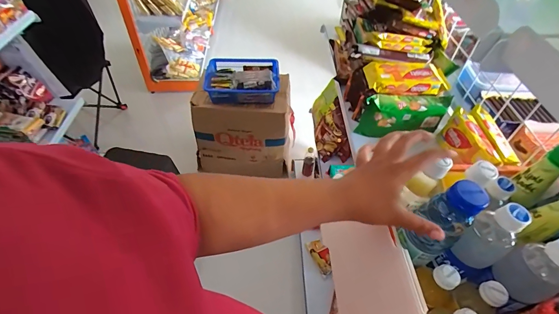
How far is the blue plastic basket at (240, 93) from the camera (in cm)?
142.3
